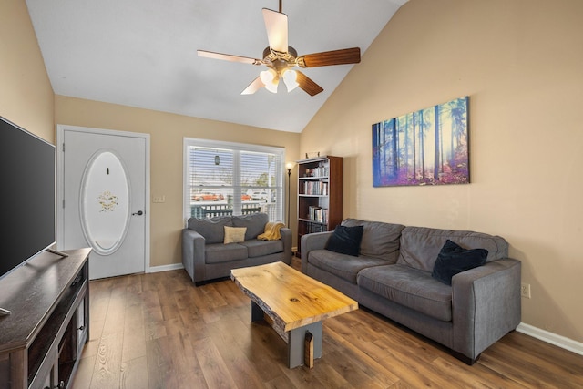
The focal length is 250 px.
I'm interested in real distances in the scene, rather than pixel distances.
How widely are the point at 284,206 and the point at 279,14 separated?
3594 mm

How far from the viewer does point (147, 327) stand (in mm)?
2299

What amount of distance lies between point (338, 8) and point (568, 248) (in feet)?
10.5

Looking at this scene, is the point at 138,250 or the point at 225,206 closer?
the point at 138,250

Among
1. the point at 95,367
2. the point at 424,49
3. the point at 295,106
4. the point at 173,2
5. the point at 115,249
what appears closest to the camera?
the point at 95,367

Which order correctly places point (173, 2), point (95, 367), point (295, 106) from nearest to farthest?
1. point (95, 367)
2. point (173, 2)
3. point (295, 106)

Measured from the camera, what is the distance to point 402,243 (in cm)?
295

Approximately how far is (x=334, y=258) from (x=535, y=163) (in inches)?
80.3

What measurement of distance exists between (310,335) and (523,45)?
2983mm

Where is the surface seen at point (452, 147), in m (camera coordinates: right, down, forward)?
(1.68, -0.49, 2.66)

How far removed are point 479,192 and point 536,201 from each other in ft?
1.37

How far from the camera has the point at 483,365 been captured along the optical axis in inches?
71.3

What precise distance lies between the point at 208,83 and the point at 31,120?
1.93 m

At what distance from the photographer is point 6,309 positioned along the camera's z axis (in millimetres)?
1111

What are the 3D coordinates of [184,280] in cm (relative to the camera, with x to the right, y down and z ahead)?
(-147, 118, 351)

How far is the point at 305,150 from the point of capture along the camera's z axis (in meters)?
5.08

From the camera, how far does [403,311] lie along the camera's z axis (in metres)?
2.23

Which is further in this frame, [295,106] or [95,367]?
[295,106]

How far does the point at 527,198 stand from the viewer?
7.23 ft

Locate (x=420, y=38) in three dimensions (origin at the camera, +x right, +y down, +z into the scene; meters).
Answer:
(1.51, -1.82, 2.98)

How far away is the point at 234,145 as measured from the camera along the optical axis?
447 cm

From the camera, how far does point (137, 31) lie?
8.95 ft

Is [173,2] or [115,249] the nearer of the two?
[173,2]
